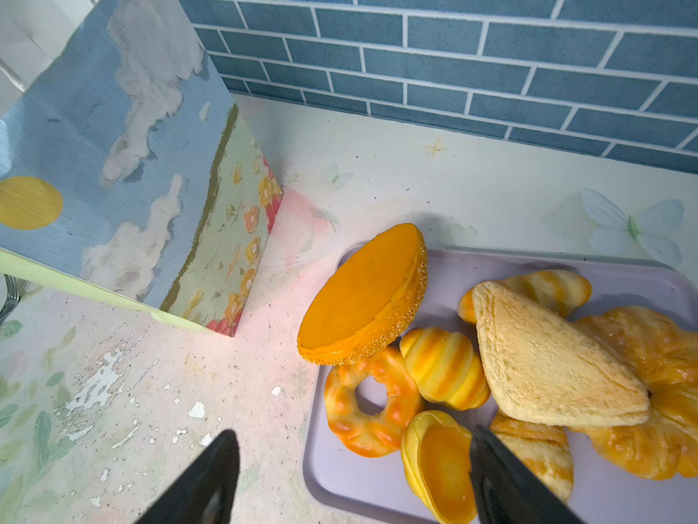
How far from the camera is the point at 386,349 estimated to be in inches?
12.38

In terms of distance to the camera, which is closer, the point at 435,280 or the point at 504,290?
the point at 504,290

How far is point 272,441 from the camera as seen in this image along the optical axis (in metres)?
0.324

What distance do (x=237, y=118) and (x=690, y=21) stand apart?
0.428 metres

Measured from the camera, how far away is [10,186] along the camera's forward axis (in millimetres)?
157

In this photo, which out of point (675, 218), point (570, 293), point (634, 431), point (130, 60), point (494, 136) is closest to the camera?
point (130, 60)

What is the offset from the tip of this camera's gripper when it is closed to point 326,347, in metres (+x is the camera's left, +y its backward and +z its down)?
(0.021, -0.191, 0.024)

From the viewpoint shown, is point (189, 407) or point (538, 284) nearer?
point (538, 284)

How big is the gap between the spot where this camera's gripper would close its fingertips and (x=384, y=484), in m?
0.253

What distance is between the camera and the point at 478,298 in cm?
28.0

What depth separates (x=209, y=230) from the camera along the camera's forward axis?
30.3cm

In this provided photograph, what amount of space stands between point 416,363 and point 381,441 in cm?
8.0

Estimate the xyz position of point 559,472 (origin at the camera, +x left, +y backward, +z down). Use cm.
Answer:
(-17.2, -23.4, 16.1)

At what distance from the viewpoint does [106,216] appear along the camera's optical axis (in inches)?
8.05

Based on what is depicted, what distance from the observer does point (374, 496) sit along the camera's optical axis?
286 millimetres

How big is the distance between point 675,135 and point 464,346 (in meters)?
0.353

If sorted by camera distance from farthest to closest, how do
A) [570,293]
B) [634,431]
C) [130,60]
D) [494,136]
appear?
1. [494,136]
2. [570,293]
3. [634,431]
4. [130,60]

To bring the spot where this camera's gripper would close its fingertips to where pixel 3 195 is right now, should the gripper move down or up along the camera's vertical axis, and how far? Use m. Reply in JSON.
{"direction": "up", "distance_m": 0.086}

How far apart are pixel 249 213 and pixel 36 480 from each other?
1.326 feet

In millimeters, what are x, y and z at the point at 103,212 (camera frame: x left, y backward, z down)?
(167, -202, -31)

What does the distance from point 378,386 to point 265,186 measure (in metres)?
0.275

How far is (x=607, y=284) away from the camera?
12.85 inches

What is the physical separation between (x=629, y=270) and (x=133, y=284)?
48.3 centimetres

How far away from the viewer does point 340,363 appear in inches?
11.43

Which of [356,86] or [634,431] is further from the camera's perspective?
[356,86]

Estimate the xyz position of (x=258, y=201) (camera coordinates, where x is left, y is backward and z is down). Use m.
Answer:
(0.117, -0.382, -0.071)

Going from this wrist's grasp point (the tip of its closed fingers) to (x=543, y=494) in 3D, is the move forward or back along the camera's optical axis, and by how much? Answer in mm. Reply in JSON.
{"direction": "back", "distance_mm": 28}
